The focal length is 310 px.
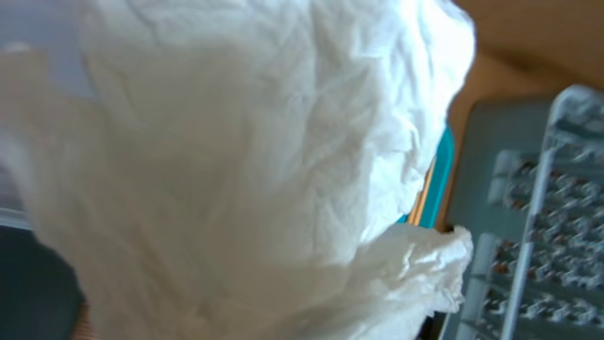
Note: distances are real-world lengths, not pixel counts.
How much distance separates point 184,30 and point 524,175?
348 mm

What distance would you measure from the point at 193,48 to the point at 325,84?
0.059 meters

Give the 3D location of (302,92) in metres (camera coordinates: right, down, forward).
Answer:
(0.000, -0.030, 0.117)

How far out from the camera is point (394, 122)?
0.369ft

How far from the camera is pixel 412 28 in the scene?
120mm

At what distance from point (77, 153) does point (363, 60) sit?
0.126 meters

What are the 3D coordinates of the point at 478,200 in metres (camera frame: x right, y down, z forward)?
(0.210, 0.035, 0.363)

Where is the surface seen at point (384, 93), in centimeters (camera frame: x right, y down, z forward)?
(3.1, -2.9, 11.4)

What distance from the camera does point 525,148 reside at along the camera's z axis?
1.064ft

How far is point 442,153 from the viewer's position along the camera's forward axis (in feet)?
1.254

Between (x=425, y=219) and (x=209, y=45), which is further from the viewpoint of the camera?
(x=425, y=219)

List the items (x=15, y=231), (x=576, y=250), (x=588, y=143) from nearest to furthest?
(x=15, y=231)
(x=588, y=143)
(x=576, y=250)

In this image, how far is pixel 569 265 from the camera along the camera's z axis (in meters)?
0.439

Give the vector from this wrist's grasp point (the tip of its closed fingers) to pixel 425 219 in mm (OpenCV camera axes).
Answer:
(153, 26, 283)

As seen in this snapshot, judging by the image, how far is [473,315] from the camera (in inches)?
13.51

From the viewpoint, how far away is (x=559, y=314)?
0.438 meters

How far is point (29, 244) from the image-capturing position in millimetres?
272

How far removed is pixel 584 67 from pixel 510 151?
157 millimetres

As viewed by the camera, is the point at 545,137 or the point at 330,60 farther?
the point at 545,137

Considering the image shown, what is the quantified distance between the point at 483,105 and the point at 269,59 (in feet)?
1.206

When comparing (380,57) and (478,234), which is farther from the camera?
(478,234)

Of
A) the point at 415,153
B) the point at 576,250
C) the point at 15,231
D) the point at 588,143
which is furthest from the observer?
the point at 576,250

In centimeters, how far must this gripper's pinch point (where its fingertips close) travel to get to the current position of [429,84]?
8.8

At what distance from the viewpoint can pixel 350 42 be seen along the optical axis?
11.8 centimetres

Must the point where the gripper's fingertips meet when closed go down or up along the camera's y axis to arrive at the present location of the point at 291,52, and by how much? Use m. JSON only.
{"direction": "up", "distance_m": 0.080}

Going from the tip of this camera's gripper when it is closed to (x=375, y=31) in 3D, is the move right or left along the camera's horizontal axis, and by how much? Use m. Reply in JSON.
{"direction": "right", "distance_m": 0.029}

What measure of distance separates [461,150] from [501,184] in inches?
2.93
